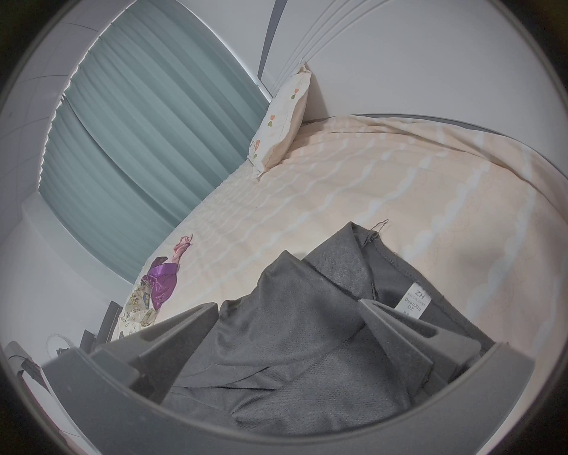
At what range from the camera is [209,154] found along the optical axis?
1.31 meters

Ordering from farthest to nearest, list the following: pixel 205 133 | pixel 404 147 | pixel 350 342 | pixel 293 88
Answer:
pixel 205 133, pixel 293 88, pixel 404 147, pixel 350 342

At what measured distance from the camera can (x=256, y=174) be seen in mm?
545

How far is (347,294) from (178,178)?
1.73 metres

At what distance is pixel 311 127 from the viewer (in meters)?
0.57

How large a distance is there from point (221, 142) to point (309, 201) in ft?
4.61

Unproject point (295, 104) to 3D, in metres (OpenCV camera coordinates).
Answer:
(0.041, -0.404, 0.422)

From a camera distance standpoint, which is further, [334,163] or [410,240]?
[334,163]

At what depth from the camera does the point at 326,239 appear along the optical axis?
0.19 meters

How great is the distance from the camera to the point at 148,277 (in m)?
0.46

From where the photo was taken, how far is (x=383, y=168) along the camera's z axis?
8.60 inches

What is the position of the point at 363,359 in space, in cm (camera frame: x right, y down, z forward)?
(5.6, 9.2, 7.9)

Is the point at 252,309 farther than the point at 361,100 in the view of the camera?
No

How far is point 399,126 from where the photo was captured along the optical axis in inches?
9.02

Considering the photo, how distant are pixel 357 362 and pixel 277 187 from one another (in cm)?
37.9

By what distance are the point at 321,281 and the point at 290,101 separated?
0.56 meters

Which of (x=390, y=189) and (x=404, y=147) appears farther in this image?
(x=404, y=147)

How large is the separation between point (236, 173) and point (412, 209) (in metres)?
0.96

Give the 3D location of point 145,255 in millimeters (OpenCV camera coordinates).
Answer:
(-1820, 369, 1596)

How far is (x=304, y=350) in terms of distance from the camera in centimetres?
11.9

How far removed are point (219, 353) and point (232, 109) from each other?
64.40 inches

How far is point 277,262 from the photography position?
0.681 feet

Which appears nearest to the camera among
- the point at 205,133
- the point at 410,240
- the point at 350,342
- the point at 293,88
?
the point at 350,342
